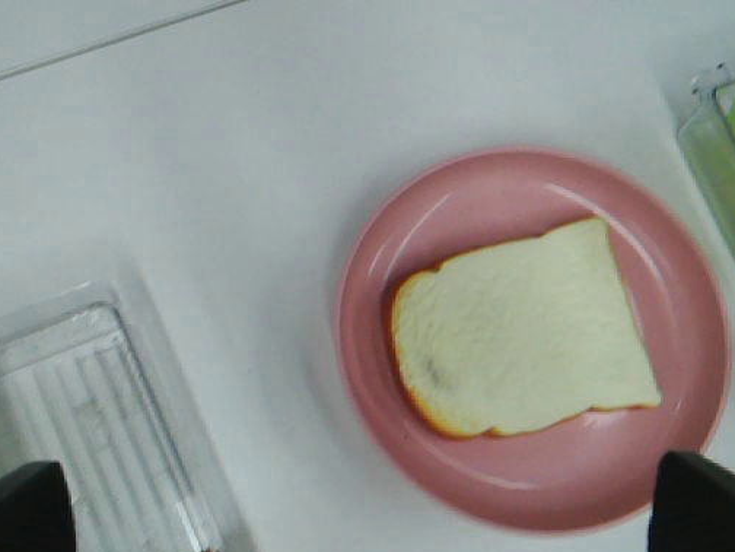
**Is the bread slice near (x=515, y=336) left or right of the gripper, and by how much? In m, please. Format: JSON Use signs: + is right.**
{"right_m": 0.084}

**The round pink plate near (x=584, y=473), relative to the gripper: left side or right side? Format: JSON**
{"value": "right"}

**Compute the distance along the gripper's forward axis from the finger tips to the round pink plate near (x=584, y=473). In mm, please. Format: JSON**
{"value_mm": 229}

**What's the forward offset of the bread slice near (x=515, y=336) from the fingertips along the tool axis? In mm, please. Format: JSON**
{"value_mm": 247}

